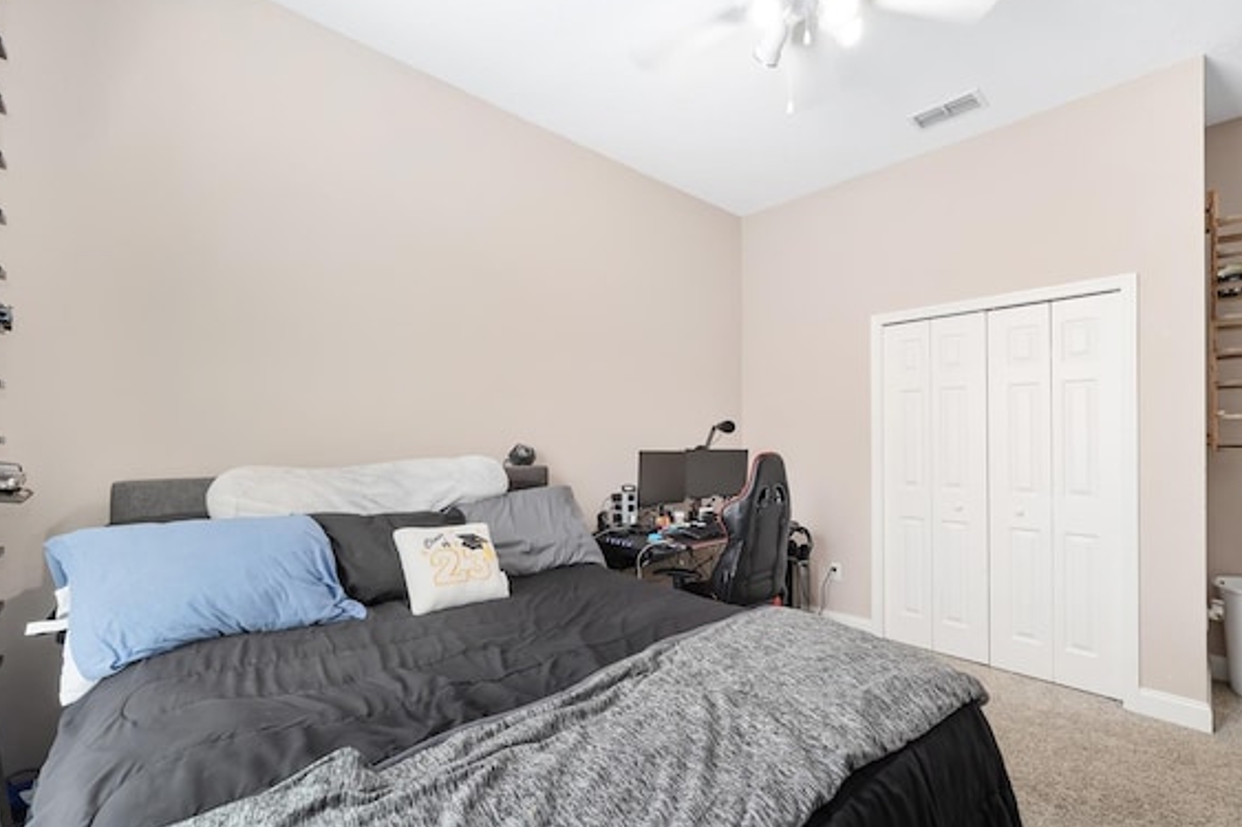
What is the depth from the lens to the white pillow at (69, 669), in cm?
136.3
